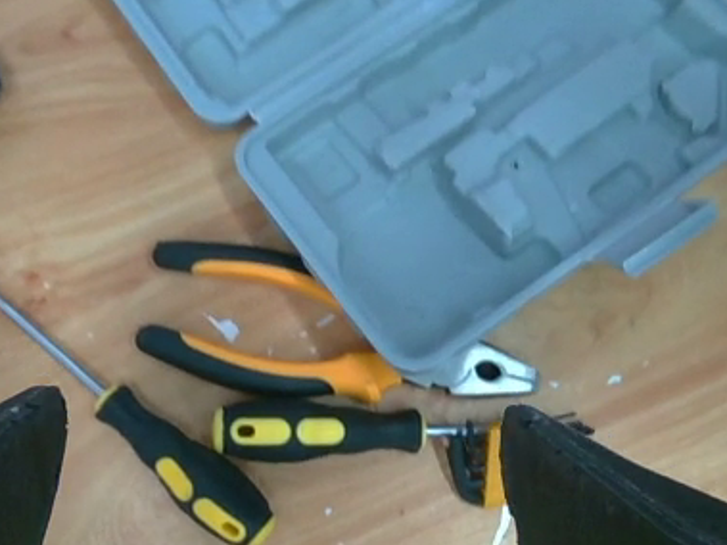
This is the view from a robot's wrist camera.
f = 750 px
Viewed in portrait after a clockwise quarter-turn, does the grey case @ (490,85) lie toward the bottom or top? Bottom
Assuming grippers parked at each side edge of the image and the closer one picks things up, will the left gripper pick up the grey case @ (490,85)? No
